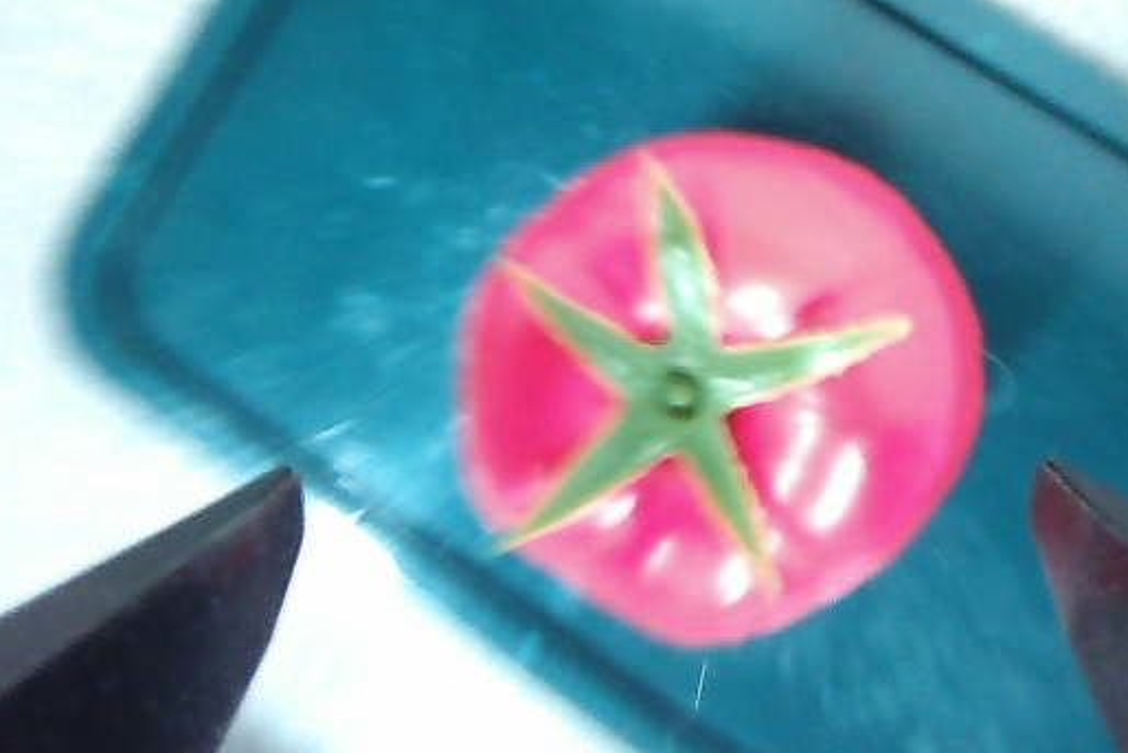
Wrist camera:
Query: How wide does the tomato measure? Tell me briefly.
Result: I'd put it at 7.1 cm.
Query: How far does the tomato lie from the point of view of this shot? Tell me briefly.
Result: Estimated at 13.0 cm.
